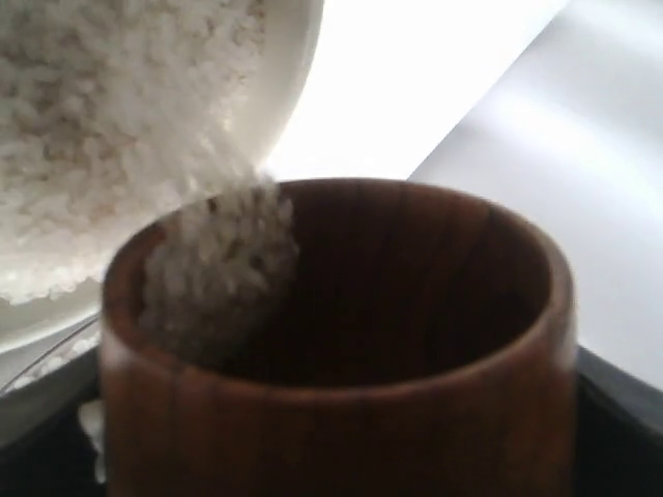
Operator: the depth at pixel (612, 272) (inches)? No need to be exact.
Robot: Estimated at 20 in.
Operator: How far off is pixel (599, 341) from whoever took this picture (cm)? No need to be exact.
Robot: Approximately 49 cm.
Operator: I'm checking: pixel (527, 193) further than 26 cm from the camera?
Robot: yes
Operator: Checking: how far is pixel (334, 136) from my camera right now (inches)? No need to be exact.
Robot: Maybe 12 in.
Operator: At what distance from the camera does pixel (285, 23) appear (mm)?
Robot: Its depth is about 126 mm.
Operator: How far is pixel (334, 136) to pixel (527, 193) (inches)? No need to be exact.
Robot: Straight line: 12 in.
